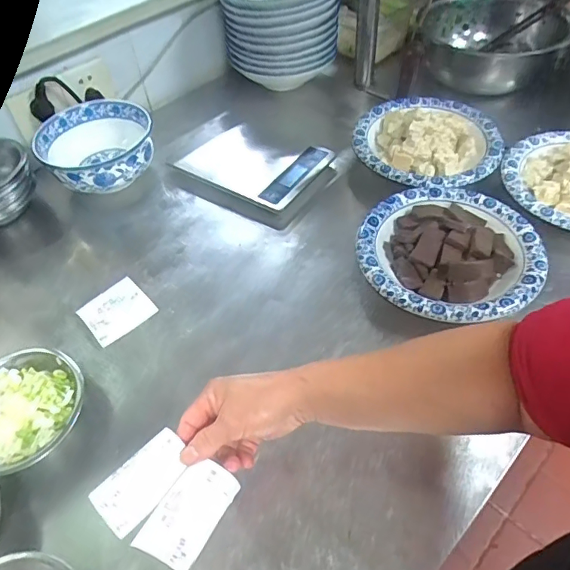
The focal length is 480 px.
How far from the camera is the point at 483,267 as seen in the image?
551mm

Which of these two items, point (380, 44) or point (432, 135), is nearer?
point (432, 135)

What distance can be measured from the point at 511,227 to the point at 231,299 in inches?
14.22

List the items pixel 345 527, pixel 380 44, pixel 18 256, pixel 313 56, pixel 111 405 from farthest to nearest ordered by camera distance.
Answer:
pixel 380 44 > pixel 313 56 > pixel 18 256 > pixel 111 405 > pixel 345 527

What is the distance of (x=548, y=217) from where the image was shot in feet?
1.97

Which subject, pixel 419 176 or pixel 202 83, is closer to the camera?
pixel 419 176

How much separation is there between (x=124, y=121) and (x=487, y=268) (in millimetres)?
584

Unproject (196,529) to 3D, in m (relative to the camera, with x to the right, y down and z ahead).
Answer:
(-0.067, 0.185, 0.362)

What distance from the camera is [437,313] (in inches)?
20.33

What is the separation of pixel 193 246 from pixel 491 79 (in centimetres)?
59.0

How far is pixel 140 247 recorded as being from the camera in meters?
0.68

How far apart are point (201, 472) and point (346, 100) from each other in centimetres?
77.0

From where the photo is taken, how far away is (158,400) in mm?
522

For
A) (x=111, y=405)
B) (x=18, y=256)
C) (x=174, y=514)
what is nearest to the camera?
(x=174, y=514)

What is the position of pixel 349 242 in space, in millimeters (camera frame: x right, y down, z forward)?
(86, -56, 640)

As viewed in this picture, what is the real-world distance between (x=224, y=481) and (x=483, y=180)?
1.683 ft

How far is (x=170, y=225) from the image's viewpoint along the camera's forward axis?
2.261ft

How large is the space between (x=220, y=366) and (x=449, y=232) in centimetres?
31.7

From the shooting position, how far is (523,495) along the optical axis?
3.622 ft

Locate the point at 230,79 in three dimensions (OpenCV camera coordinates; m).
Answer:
(-0.105, -0.396, 0.924)

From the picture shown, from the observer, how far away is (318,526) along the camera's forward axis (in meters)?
0.43

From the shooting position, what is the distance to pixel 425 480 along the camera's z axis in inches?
17.80

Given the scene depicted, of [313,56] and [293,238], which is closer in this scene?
[293,238]
